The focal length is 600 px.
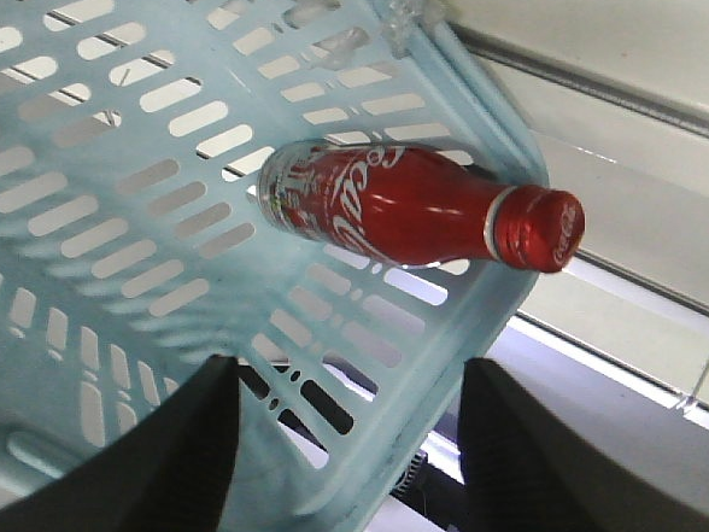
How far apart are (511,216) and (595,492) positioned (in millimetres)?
150

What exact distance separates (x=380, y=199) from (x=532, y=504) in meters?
0.19

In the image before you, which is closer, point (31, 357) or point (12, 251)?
point (31, 357)

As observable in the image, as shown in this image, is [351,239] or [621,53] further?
[351,239]

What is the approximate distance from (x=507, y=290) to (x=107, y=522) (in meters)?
0.22

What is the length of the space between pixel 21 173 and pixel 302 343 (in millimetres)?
179

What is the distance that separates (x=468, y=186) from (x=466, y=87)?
0.04 meters

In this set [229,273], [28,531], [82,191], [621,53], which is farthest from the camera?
[229,273]

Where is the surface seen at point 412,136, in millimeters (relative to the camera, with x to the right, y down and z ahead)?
(27, -59, 272)

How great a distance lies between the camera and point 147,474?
0.247 ft

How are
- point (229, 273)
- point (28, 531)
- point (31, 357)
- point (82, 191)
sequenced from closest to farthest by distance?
point (28, 531) < point (31, 357) < point (82, 191) < point (229, 273)

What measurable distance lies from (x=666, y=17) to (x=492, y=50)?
0.06m

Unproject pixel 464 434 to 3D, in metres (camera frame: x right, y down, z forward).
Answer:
(0.021, 0.033, 0.117)

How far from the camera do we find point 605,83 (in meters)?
0.21

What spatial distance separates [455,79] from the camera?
0.22 metres

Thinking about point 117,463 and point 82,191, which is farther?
point 82,191

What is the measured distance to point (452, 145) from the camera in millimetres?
259

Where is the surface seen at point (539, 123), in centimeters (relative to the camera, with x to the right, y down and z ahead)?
(7.2, -5.6, 23.3)

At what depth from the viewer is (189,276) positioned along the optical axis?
0.37 m

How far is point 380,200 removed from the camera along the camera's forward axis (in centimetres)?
26.4

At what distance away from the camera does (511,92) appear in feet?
0.76

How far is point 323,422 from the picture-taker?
0.30 meters

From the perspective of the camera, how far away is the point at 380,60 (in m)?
0.24
